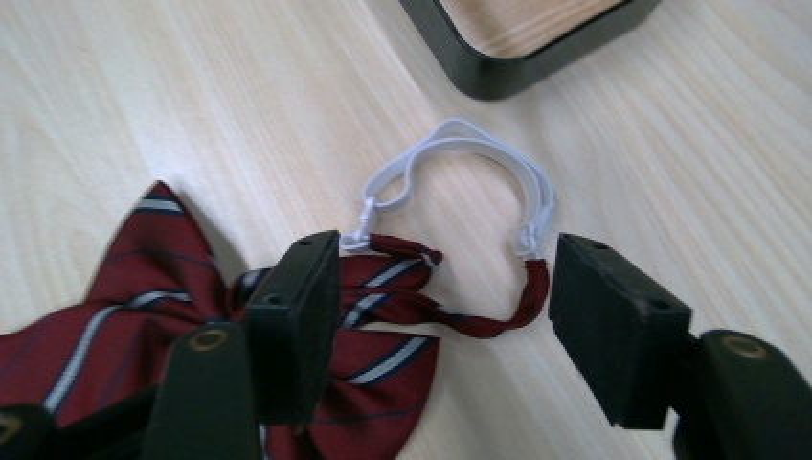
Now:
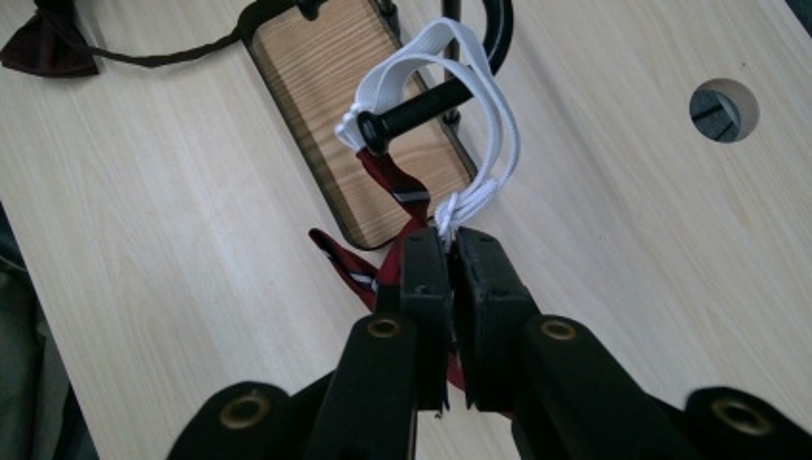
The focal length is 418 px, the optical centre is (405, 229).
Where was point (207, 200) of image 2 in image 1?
[188, 28]
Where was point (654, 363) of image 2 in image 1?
out of view
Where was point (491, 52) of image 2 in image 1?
moved
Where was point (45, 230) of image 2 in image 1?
out of view
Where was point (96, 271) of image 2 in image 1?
out of view
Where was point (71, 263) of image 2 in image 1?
out of view
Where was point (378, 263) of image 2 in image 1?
[502, 122]
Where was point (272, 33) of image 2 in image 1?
out of view
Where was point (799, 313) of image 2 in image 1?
out of view
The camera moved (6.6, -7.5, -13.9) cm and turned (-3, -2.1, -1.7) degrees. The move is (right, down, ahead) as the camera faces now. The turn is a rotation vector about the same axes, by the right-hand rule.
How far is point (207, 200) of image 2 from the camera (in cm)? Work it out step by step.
Match in image 1: (188, 28)
Lens distortion: small
Without the rotation = (188, 28) rotated by (3, 2.1, 1.7) degrees = (208, -2)
Shift in y = -2 − 200 = -202 px
Pixels from centre = -2 − 229 = -231 px
Depth = (focal length × move down − pixels from centre × move ahead) / shift = (418 × (-7.5) − (-231) × (-13.9)) / (-202) = (-3135 − 3210.9) / (-202) = -6345.9 / (-202) = 31.4 cm
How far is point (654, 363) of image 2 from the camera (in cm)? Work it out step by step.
Match in image 1: out of view, so can't triangulate
Depth ≈ 29.0 cm
